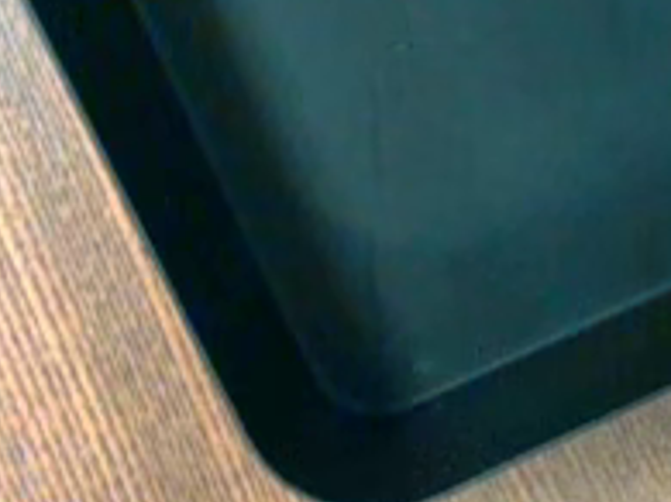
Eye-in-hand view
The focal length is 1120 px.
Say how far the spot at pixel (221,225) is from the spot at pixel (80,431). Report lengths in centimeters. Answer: It's about 5.5 cm.
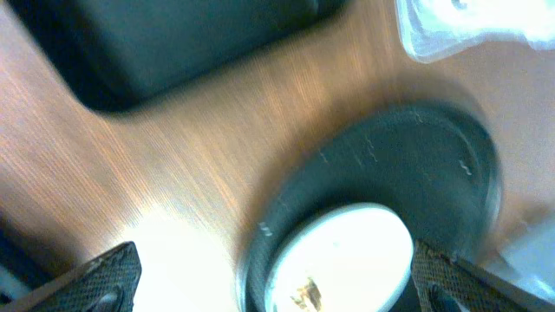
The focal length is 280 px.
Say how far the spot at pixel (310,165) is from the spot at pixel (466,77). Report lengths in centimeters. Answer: It's about 20.9 cm.
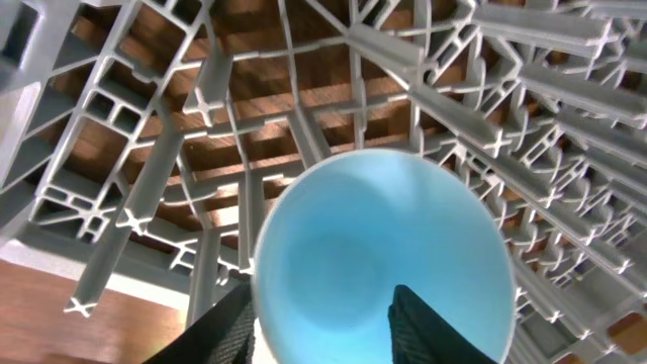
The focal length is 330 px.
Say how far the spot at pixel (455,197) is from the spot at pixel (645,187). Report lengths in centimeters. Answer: It's about 26.8 cm.
